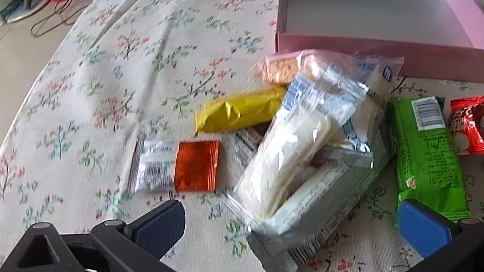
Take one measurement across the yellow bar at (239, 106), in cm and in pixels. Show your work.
True size ≈ 2.7 cm
Opposite edges: (237, 93), (245, 128)
Size in the image = √((245 − 237)² + (128 − 93)²) = 36 px
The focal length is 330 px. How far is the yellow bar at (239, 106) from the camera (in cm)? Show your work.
Distance = focal length × true size / size in the image = 330 × 2.7 / 36 = 24.8 cm
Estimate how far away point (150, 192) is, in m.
0.24
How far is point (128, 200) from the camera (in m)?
0.24
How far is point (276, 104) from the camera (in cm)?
25.1
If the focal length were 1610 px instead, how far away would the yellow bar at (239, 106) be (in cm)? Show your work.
Distance = focal length × true size / size in the image = 1610 × 2.7 / 36 = 120.8 cm
